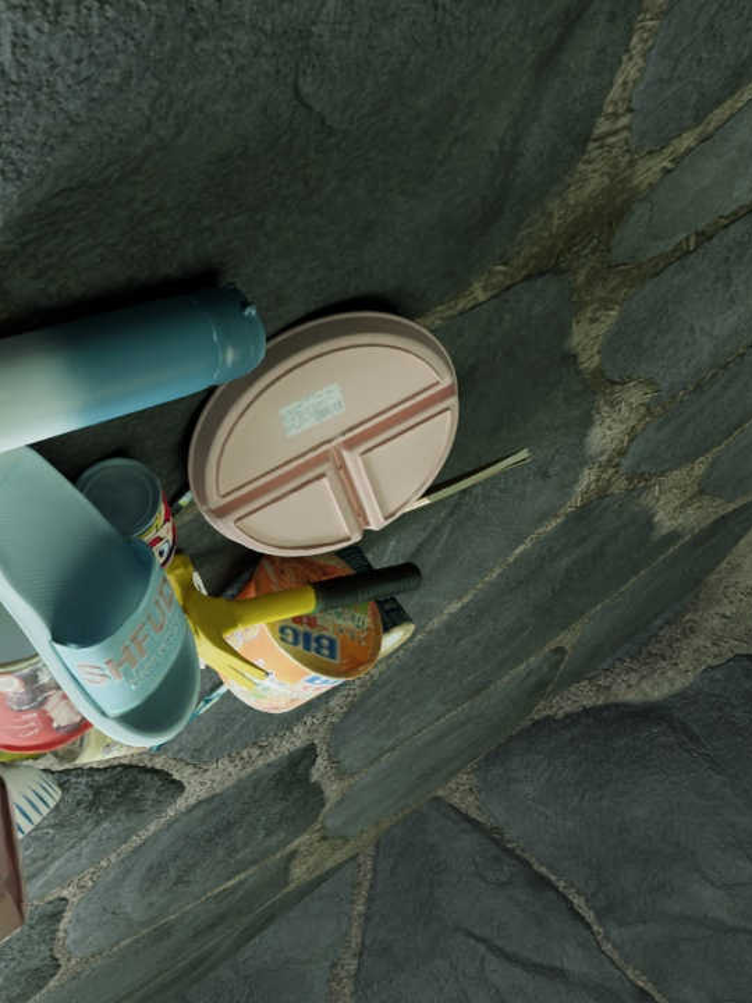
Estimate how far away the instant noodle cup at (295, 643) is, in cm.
126.2
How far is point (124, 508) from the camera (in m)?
0.913
